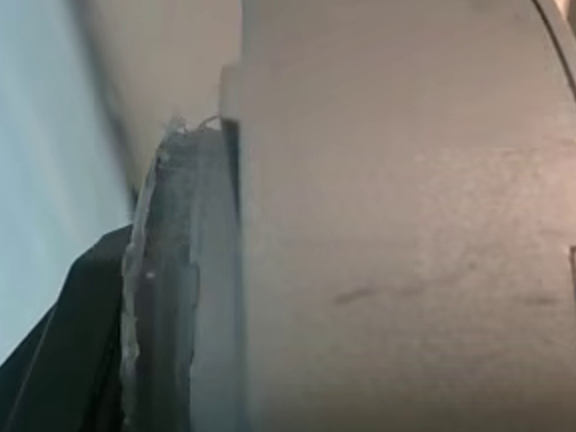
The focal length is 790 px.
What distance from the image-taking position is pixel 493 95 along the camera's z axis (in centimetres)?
7.4

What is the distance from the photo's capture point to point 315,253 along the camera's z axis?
0.07 metres

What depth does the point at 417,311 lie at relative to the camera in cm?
6.6

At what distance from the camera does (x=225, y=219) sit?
0.248ft

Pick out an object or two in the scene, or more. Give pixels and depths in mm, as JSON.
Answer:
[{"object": "lid", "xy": [171, 377], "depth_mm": 71}]

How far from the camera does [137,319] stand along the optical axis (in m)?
0.07

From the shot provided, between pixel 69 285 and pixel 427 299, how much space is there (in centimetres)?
3.4

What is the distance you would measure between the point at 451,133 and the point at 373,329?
20 mm

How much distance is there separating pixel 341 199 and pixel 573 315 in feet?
0.07

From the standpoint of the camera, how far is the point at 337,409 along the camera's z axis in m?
0.06

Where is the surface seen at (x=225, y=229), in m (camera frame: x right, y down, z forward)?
(-0.006, 0.001, 0.075)

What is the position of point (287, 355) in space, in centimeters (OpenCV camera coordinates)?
(0.0, 1.1, 6.4)

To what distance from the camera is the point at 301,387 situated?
0.209 ft

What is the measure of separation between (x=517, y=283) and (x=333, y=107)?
0.02 metres

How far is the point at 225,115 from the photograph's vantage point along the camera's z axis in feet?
0.23
